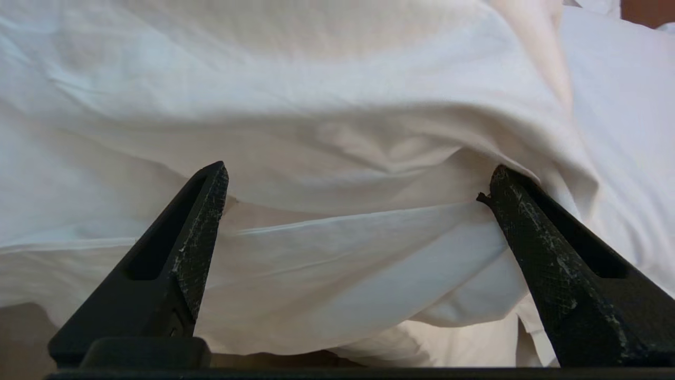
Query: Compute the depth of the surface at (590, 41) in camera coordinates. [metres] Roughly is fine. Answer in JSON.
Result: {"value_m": 0.71}
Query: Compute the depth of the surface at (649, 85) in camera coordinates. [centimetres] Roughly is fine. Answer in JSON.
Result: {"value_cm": 66}
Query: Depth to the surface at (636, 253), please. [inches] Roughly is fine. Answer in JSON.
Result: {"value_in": 20}
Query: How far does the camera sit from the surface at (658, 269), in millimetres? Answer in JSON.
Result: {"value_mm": 500}
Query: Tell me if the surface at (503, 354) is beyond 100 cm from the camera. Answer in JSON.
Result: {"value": false}
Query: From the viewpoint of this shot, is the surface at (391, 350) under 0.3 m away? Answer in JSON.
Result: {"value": false}
